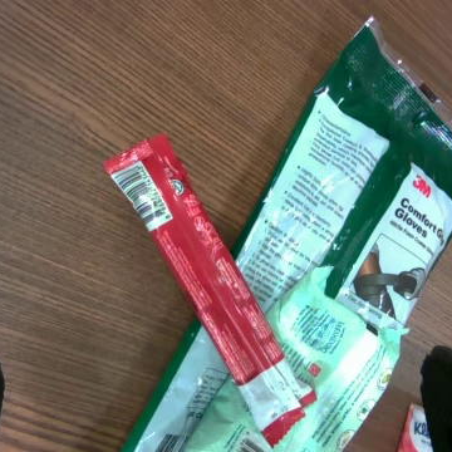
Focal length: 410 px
Input: fingertips to the thin red stick sachet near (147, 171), forward component along the gripper's axis only?
a: 0.072 m
b: 0.111 m
Output: b
Input: Which way must you shift to be aligned with the pale green packet near (343, 358): left or right?
a: right
b: left
Output: a
Input: How far forward is the pale green packet near (343, 358), measured from the fingertips along where the gripper points?
a: 0.083 m
b: 0.045 m
Output: a
Input: The thin red stick sachet right of the gripper?
a: Yes
b: No
Output: b
Input: How far should the fingers shift up or down, in the wrist frame, to be in line with the thin red stick sachet?
Output: 0.012 m up.
